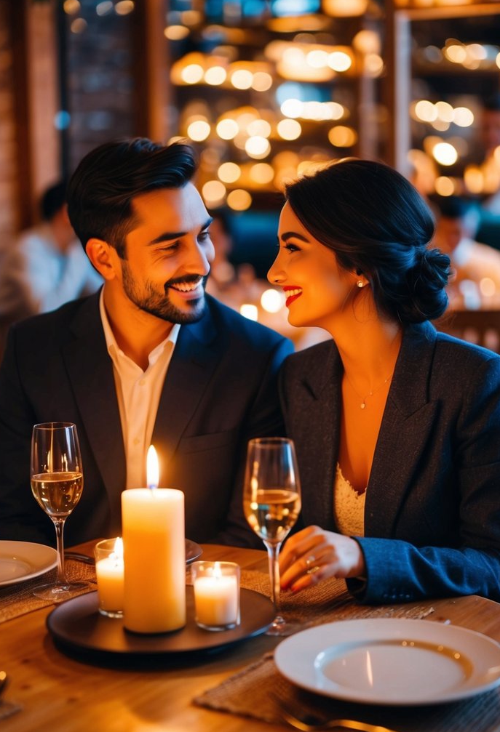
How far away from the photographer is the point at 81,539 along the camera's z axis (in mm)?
2145

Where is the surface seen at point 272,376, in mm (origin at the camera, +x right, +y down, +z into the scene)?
(46, 22, 2197)

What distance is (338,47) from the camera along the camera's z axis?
785cm

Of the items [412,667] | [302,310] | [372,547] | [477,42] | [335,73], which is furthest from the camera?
[477,42]

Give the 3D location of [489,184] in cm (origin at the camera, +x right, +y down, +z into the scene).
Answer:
(176, -133, 784)

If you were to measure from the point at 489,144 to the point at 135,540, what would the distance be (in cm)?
620

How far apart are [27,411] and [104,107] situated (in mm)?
4333

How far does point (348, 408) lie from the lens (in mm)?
2069

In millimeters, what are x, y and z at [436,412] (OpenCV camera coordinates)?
(319, 80, 1838)

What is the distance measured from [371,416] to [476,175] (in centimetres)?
701

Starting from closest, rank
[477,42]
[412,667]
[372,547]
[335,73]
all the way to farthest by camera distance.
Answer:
[412,667] → [372,547] → [335,73] → [477,42]

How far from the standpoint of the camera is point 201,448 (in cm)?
213

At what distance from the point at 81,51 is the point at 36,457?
192 inches

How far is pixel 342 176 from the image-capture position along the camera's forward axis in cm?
197

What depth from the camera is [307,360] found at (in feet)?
6.93

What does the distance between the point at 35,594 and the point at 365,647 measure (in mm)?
536

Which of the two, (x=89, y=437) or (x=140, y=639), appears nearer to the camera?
(x=140, y=639)

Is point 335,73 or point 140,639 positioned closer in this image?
point 140,639

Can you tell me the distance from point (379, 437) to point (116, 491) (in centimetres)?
55

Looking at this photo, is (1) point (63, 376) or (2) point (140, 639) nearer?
(2) point (140, 639)

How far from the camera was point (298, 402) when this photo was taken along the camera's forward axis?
6.80 feet

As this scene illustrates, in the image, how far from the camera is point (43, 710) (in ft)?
4.00

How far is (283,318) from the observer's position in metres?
4.22
